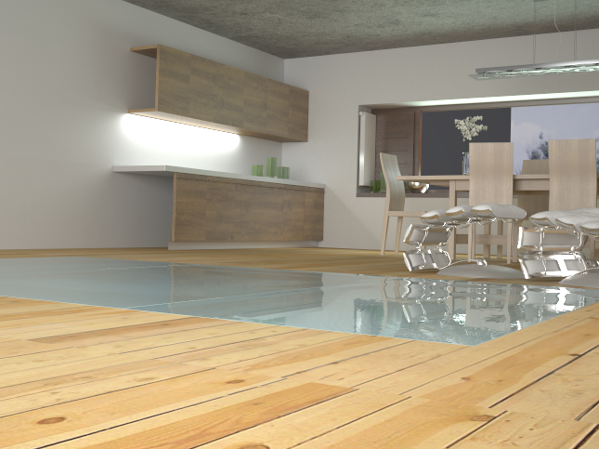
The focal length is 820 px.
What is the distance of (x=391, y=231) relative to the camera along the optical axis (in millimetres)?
10064

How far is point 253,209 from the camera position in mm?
9023

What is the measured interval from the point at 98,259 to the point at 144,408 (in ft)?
14.6

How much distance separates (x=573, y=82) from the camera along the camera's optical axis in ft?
29.8

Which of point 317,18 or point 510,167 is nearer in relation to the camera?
point 510,167

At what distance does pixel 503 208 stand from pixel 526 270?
49 centimetres

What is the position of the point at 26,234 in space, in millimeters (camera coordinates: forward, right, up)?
(6989, -2366, -90)

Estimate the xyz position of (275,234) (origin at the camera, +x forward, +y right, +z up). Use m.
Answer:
(9.46, -0.28, -0.12)

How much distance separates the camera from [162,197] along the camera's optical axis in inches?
340

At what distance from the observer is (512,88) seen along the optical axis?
9.39 m

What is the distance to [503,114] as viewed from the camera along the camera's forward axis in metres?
9.87

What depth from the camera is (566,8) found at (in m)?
8.19

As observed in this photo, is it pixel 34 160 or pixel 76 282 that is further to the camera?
pixel 34 160

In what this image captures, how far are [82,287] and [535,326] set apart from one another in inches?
68.7

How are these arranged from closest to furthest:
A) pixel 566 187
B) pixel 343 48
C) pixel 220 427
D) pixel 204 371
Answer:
pixel 220 427
pixel 204 371
pixel 566 187
pixel 343 48

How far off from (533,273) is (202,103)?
481 centimetres

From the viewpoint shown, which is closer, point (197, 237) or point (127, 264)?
point (127, 264)

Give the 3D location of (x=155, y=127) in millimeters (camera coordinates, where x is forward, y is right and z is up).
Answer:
(8497, -1504, 1010)

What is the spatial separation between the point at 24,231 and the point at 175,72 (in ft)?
7.47

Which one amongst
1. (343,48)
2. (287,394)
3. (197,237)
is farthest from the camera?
(343,48)

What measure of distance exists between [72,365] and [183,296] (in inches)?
59.6

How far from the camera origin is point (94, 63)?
25.1 ft

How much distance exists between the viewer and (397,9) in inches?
325
